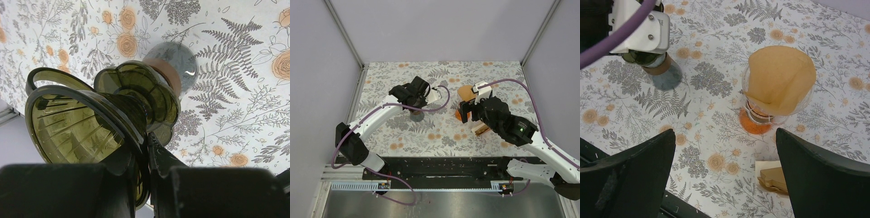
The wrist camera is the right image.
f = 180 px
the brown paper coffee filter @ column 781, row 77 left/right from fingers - right by 9.3 cm
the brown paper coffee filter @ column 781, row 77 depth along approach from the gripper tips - 14.9 cm
